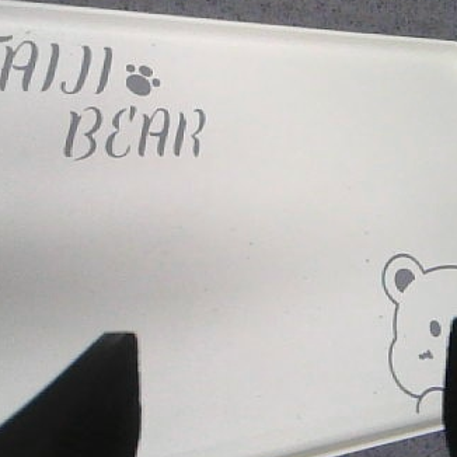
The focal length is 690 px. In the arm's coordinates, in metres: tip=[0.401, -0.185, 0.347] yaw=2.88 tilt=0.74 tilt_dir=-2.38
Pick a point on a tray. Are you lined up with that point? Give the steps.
Tray: pixel (282, 203)
Spot straight below the gripper: (50, 363)
Offset right in the image ≈ 0.127 m
Offset up in the image ≈ 0.095 m
Image right, in the arm's axes = (cos(yaw), sin(yaw)) = (cos(2.88), sin(2.88)) = (-0.966, 0.259)
Image up, in the arm's axes = (-sin(yaw), cos(yaw)) = (-0.259, -0.966)
Move = offset right × image right + offset up × image up = 0.127 × (-0.966, 0.259) + 0.095 × (-0.259, -0.966) = (-0.147, -0.059) m
New position = tip + move = (0.401, -0.185) + (-0.147, -0.059) = (0.254, -0.244) m
Length of the move = √((-0.147)² + (-0.059)²) = 0.158 m
Lined up (within 0.02 m)? 0.158 ≥ 0.02, so no
